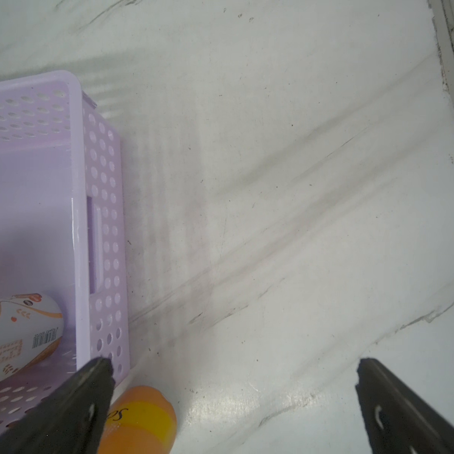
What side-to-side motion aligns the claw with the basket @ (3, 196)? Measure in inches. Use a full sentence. In the left-right direction, the basket @ (3, 196) is displaced from the claw by 10.3 in left.
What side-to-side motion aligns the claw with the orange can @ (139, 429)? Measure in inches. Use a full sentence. In the left-right direction, the orange can @ (139, 429) is displaced from the claw by 2.9 in left.
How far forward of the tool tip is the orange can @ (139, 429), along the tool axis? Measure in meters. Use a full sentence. The fingertips would come level with the orange can @ (139, 429) after a forward move of 0.046 m.
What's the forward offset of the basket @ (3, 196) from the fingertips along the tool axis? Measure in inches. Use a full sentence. The gripper's remaining advance to be level with the basket @ (3, 196) is 8.1 in.
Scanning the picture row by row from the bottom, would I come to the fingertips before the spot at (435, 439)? No.
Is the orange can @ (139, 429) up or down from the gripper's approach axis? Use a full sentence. In the end effector's frame, the vertical direction toward the orange can @ (139, 429) is down.
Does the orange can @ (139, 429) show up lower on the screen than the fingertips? Yes.
